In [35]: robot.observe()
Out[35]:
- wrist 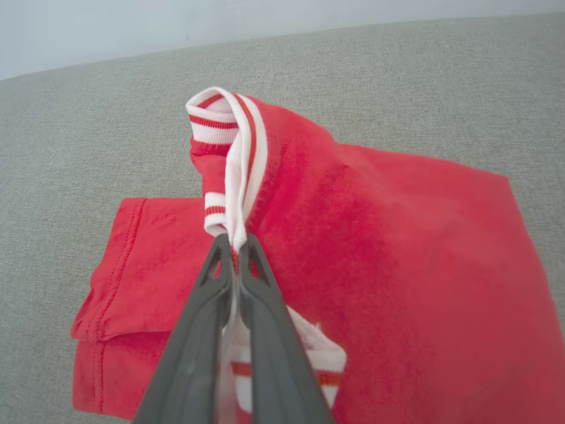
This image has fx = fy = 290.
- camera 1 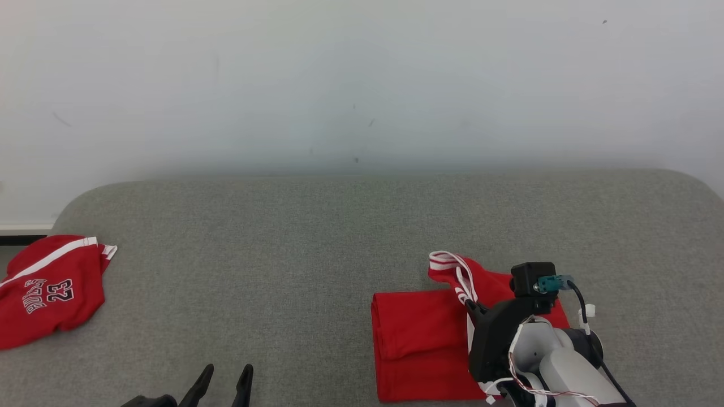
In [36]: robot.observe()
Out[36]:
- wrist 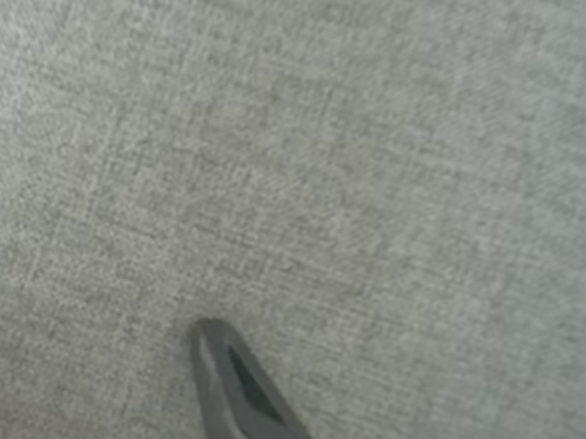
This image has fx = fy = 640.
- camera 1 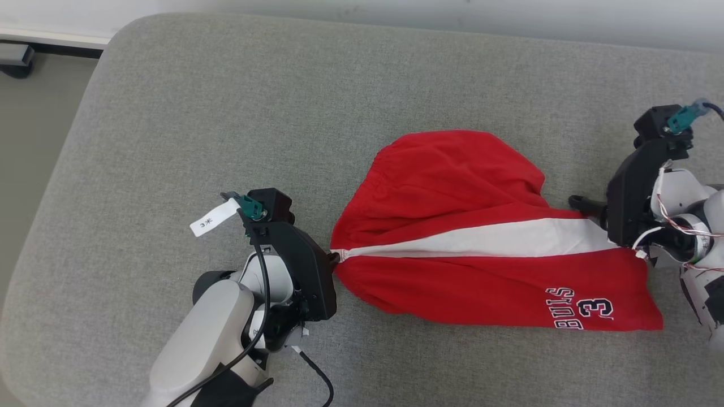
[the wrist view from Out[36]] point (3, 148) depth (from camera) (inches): 3.6
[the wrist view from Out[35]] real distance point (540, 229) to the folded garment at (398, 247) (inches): 4.2
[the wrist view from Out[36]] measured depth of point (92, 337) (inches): 3.6
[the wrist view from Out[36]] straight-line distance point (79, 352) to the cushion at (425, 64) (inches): 2.6
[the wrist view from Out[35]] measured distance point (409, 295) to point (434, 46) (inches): 9.8
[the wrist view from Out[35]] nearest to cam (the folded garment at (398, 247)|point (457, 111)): folded garment at (398, 247)
